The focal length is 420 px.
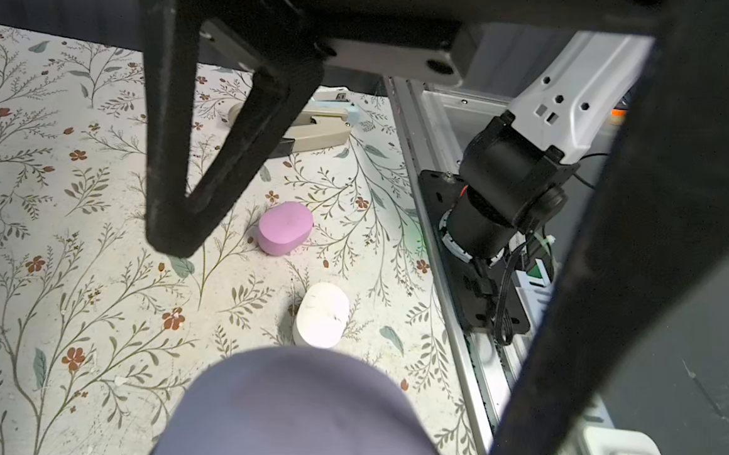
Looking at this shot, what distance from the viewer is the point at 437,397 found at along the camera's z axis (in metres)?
0.386

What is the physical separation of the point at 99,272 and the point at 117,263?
16 mm

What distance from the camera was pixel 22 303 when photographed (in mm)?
301

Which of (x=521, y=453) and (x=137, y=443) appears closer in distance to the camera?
(x=521, y=453)

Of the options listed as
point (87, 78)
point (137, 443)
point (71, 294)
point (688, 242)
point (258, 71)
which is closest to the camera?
point (688, 242)

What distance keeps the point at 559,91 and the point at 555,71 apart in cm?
1.7

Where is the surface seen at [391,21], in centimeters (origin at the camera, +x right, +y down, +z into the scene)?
(0.7, -5.2, 11.2)

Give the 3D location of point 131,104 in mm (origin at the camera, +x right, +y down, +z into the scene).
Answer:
(-285, -140, 466)

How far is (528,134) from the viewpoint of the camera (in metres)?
0.377

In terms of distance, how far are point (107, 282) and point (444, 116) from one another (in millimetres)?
511

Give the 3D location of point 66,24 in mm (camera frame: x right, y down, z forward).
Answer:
(-439, -281, 534)

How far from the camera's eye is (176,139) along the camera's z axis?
10.2cm

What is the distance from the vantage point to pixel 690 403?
0.475 metres

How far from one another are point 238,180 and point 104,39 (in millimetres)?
615

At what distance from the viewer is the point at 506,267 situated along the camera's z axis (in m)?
0.489

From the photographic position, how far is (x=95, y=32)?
55.1cm

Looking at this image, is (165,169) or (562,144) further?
(562,144)

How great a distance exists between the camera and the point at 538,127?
1.221 feet

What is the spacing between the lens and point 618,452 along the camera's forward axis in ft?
1.272

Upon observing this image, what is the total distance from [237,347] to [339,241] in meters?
0.151

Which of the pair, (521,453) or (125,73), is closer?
(521,453)

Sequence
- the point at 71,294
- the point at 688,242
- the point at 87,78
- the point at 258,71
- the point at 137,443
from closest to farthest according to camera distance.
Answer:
1. the point at 688,242
2. the point at 258,71
3. the point at 137,443
4. the point at 71,294
5. the point at 87,78

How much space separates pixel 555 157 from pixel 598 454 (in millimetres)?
220
